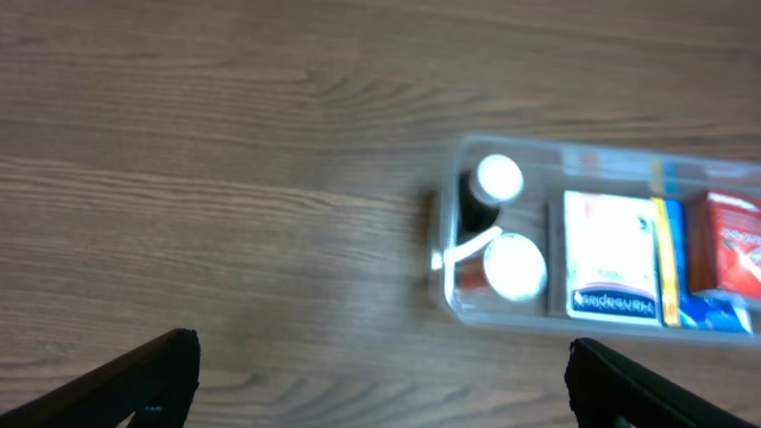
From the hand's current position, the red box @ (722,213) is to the right.
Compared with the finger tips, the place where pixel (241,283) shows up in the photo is higher.
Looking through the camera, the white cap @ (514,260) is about 21 cm away.
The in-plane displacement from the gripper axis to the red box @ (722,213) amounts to 28 cm right and 7 cm down.
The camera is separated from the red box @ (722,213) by 32 cm.
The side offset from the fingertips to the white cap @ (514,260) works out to 7 cm right.
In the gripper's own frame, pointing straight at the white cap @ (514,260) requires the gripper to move down.
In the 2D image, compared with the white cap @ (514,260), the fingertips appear lower.
